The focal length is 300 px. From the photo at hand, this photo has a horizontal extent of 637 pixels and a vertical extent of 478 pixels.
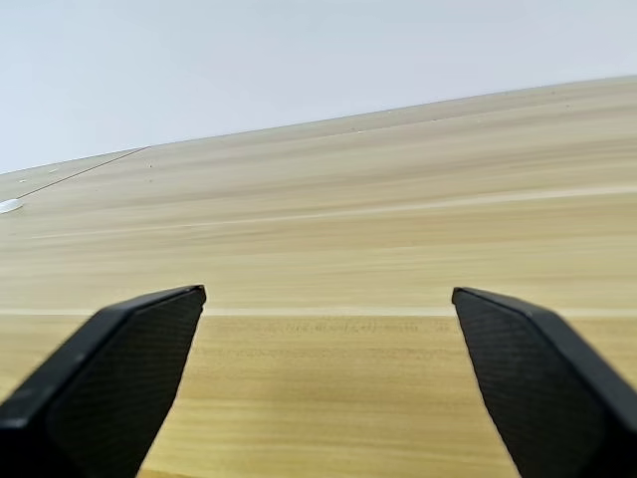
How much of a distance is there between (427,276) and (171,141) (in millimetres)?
640

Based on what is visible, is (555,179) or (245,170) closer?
(555,179)

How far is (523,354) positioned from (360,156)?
0.34 metres

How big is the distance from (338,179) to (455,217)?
0.14 metres

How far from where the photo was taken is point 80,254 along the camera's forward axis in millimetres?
282

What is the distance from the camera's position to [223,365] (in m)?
0.15

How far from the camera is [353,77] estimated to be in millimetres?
510

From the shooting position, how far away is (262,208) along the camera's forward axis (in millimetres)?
303

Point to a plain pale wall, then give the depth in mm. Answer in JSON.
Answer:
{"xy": [298, 60], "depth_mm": 505}

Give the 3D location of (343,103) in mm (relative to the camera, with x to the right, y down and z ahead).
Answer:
(37, -277, 540)

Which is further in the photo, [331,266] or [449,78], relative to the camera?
[449,78]

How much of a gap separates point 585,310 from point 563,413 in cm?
12.4

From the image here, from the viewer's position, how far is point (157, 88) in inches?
22.03

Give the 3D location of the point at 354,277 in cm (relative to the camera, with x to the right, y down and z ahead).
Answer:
(2.0, 1.3, 19.3)

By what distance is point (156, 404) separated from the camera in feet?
0.24

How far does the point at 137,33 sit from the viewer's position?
1.669ft

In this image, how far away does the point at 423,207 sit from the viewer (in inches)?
9.81

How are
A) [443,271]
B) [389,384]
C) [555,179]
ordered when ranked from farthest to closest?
[555,179] → [443,271] → [389,384]
